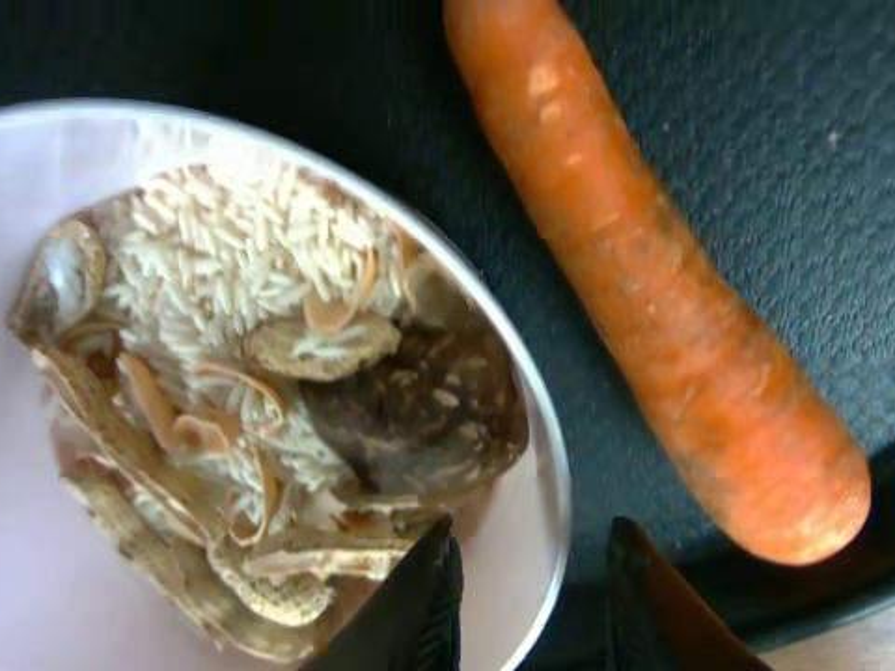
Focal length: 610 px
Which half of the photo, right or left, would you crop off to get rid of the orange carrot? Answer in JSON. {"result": "right"}
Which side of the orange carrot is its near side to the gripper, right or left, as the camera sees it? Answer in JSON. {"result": "left"}
